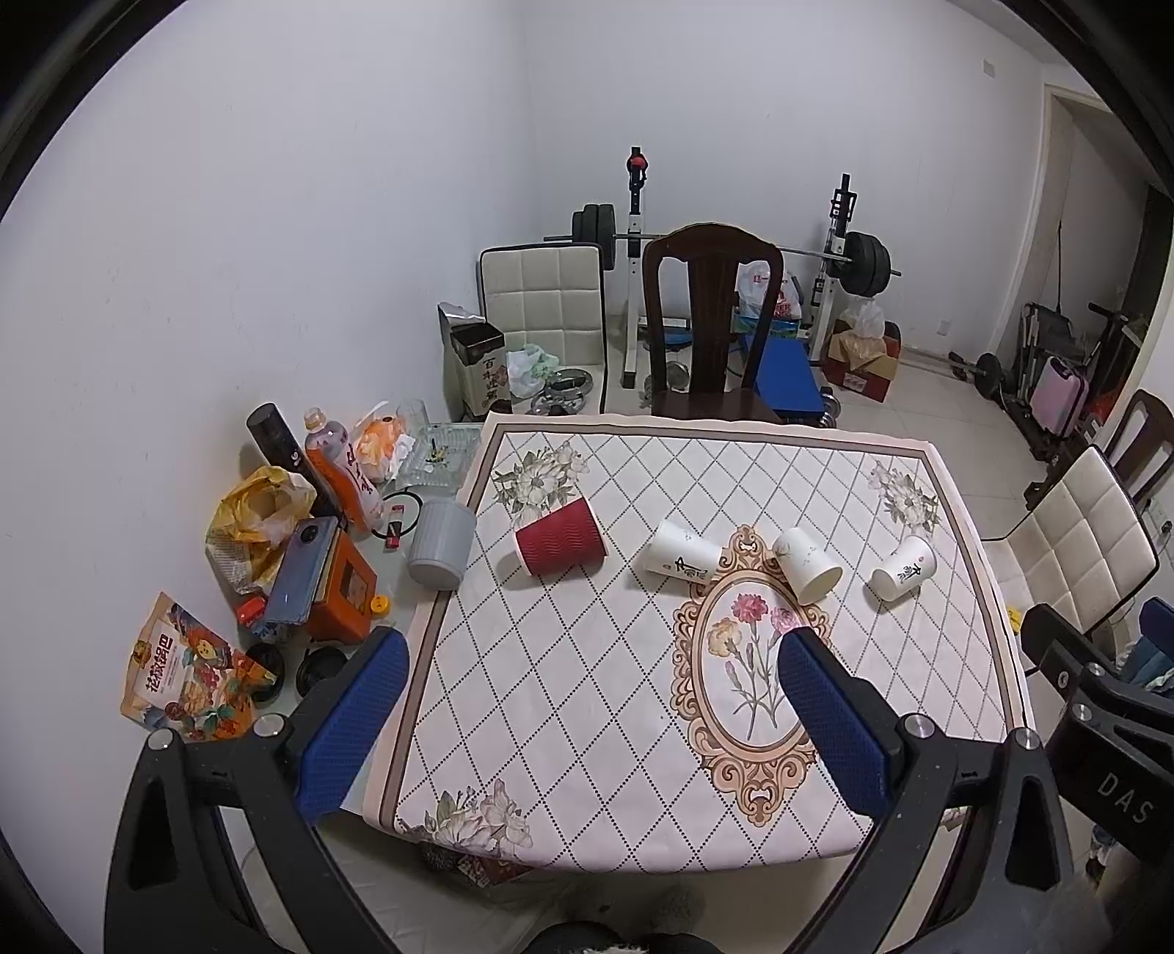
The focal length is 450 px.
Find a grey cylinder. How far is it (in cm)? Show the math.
Location: (442, 541)
Endpoints: (430, 589), (452, 498)
Apparent size = sqrt((452 - 430)^2 + (589 - 498)^2) = 94 px
True size ≈ 12.9 cm
Distance = focal length * true size / apparent size = 450 * 12.9 / 94 = 61.8 cm
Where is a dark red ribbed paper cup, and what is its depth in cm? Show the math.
Location: (569, 538)
Endpoints: (521, 560), (598, 526)
Apparent size = sqrt((598 - 521)^2 + (560 - 526)^2) = 84 px
True size ≈ 10.9 cm
Distance = focal length * true size / apparent size = 450 * 10.9 / 84 = 58.4 cm
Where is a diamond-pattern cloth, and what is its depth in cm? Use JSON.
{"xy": [548, 687], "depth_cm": 50.7}
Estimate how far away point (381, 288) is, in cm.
82.9
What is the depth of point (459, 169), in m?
1.049
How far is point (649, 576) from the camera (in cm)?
60.4
